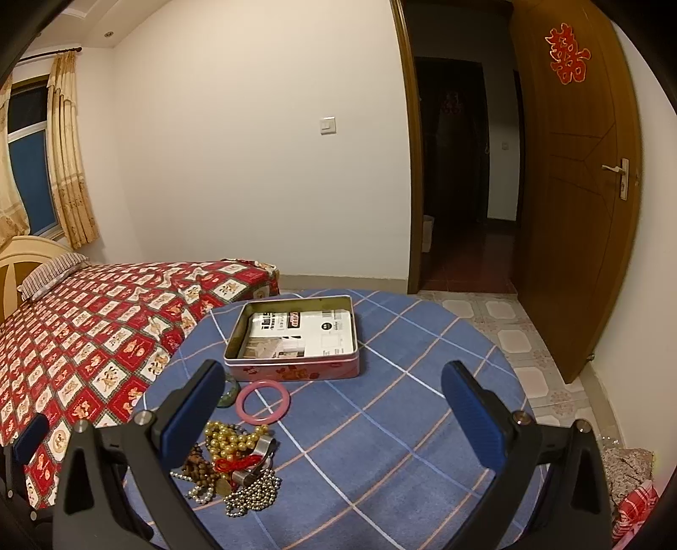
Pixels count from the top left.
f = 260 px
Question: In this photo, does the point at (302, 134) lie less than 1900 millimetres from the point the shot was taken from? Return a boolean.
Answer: True

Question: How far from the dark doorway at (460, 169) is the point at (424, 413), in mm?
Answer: Approximately 2916 millimetres.

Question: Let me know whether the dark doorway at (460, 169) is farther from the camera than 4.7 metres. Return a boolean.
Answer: False

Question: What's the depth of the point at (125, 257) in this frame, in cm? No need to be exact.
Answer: Approximately 184 centimetres.

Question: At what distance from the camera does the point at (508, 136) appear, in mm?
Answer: Approximately 2048 millimetres.

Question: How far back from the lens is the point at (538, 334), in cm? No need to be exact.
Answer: Approximately 110 centimetres.

